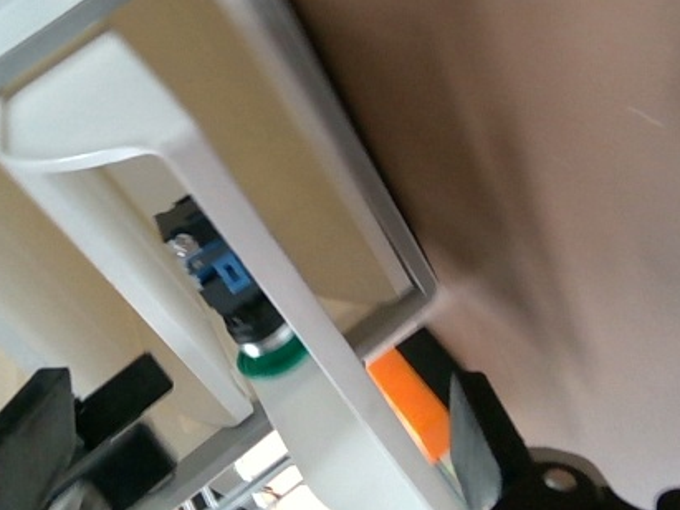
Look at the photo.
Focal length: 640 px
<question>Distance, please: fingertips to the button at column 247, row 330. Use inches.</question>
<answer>My estimate: 7 in.</answer>
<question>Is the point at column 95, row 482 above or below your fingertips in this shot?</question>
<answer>The point at column 95, row 482 appears below the fingertips in the shot.</answer>
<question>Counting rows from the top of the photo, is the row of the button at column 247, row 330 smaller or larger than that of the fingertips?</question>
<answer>The row number is smaller for the button at column 247, row 330.</answer>
